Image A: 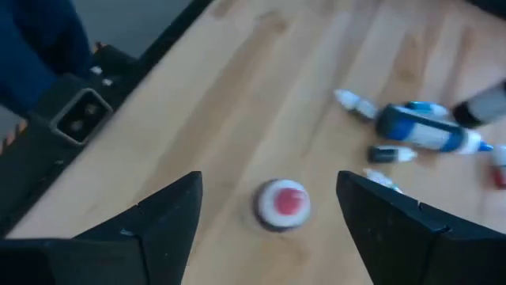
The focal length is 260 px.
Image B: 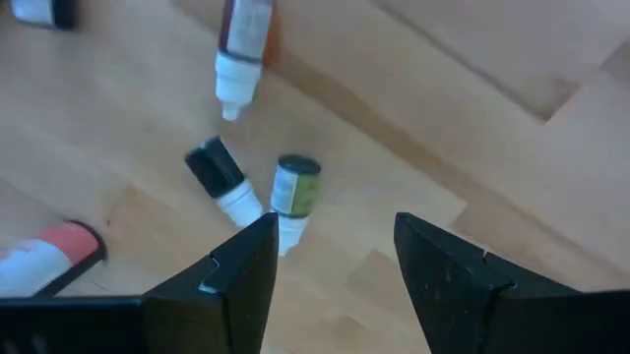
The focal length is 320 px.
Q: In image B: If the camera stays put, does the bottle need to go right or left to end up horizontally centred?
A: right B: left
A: A
